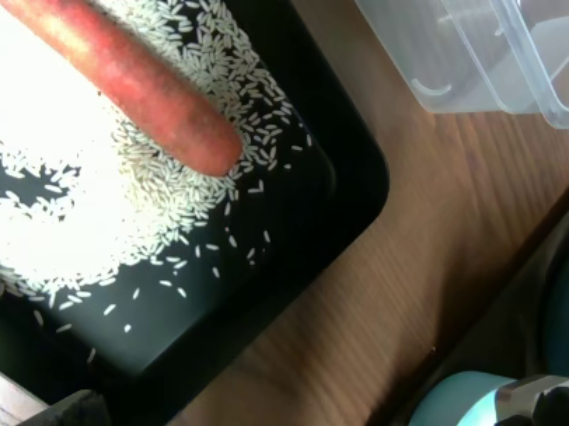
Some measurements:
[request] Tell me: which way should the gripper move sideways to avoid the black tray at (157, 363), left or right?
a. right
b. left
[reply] a
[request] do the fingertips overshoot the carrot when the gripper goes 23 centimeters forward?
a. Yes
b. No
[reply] a
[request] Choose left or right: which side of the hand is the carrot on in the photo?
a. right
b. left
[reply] b
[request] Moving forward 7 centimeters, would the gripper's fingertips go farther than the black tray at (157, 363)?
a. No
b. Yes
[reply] a
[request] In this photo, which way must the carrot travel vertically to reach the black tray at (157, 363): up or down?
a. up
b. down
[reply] b
